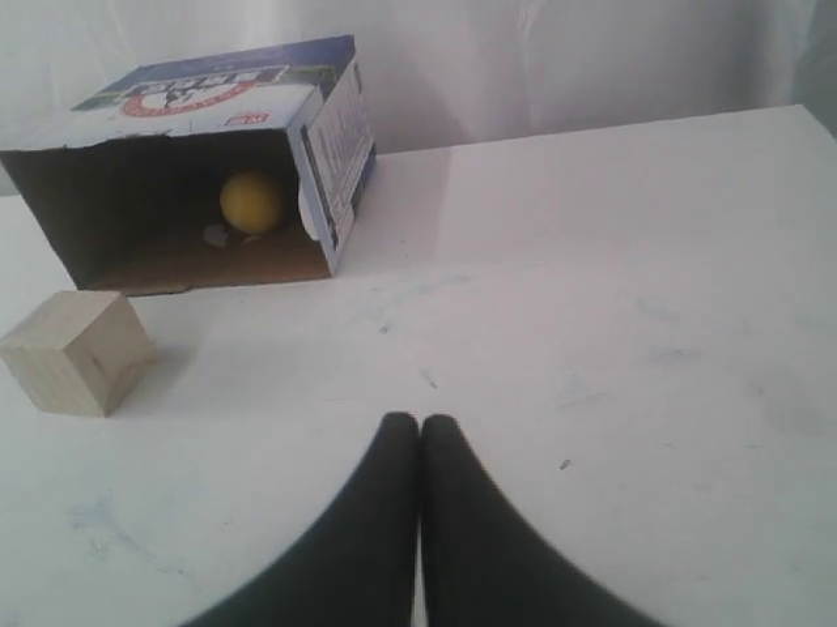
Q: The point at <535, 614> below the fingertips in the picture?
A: Yes.
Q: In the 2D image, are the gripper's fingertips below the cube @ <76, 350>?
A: Yes.
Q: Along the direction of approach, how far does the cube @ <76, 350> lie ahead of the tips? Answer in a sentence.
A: Counting only the direction the gripper points, the cube @ <76, 350> is ahead of the jaw tips by 28.0 cm.
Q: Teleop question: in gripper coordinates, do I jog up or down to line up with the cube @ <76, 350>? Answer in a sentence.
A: In the tool frame, pointing straight at the cube @ <76, 350> requires the gripper to move down.
